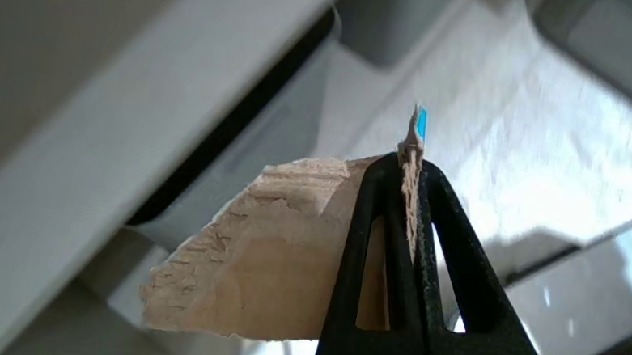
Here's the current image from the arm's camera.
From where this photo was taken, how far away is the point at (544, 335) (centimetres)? 46.3
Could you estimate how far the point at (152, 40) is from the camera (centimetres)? 34.8
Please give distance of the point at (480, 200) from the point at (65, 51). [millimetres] 598
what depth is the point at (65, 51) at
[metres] 0.345
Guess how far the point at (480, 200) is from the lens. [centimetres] 77.4
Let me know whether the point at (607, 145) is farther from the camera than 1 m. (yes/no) no
